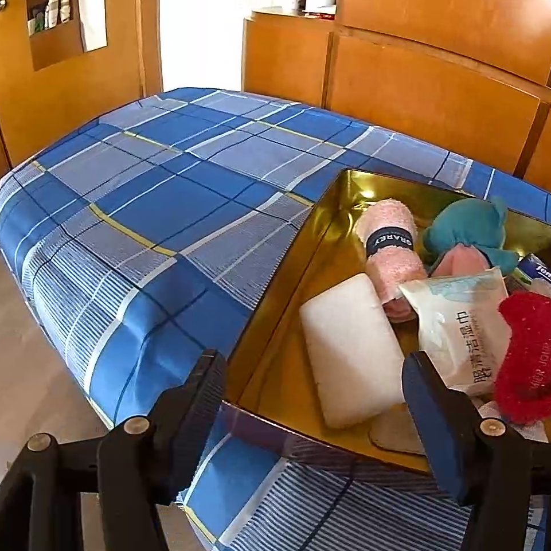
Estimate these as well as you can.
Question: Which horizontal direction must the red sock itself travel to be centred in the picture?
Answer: left

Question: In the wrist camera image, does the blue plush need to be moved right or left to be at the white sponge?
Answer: left

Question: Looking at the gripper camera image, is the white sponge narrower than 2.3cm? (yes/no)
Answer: No

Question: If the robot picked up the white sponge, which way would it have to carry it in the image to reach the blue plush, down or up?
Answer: up

